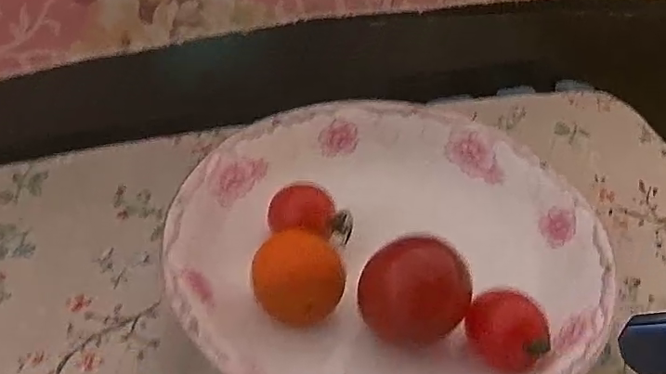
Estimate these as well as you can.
Would you say the red tomato located at column 416, row 279 is narrower than 6.3 cm? Return JSON. -> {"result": true}
From the camera's view, compared with the orange tomato located at column 297, row 275, is the red tomato located at column 416, row 279 right or left? Return JSON. -> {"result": "right"}
Is the orange tomato located at column 297, row 275 less than 7.5 cm wide? Return JSON. -> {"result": true}
From the camera's view, to reach the orange tomato located at column 297, row 275, which way must the plate located at column 406, row 166 travel horizontally? Return JSON. -> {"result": "left"}
Answer down or up: on screen, which way is the plate located at column 406, row 166 from the orange tomato located at column 297, row 275? Return JSON. -> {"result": "up"}
To land on the plate located at column 406, row 166, should the red tomato located at column 416, row 279 move up or down on screen? Return JSON. -> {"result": "up"}
